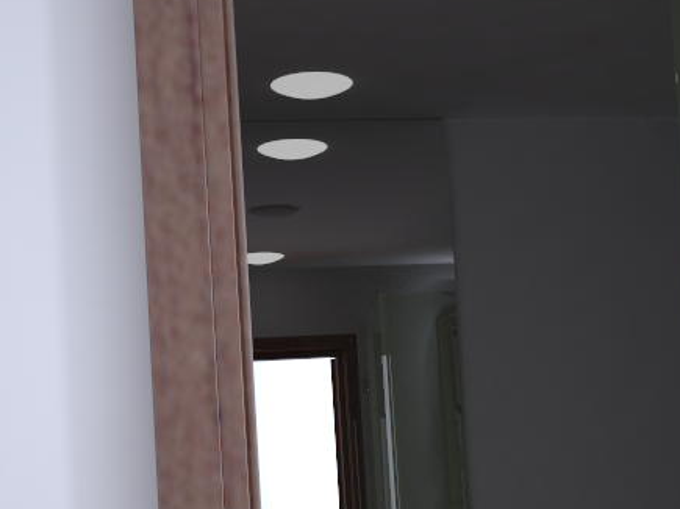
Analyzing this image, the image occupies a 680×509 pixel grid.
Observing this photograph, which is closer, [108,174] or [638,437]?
[108,174]

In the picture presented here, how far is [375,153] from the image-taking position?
4093mm

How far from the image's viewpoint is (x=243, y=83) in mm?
3731

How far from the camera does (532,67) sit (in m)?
3.71

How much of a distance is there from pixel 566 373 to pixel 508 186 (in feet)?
1.92

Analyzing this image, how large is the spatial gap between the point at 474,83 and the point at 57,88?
258 centimetres

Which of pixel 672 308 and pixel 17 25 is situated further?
pixel 672 308

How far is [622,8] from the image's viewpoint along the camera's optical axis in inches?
129

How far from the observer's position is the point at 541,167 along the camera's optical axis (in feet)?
13.7

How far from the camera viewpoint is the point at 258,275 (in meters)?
3.99

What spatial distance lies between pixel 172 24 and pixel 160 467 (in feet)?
1.33

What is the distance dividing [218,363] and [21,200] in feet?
0.79

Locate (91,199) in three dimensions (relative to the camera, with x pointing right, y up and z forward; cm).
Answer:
(-23, 5, 132)

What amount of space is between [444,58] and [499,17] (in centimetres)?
31

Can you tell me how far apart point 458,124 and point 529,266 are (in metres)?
0.47

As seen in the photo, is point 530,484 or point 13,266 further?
point 530,484

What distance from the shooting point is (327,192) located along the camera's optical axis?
4.06m

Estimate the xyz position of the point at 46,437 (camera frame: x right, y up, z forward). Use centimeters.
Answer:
(-27, -17, 127)

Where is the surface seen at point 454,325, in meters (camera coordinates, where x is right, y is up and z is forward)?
(0.33, -0.21, 4.02)

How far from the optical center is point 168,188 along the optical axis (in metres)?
1.28

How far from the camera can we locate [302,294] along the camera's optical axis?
157 inches
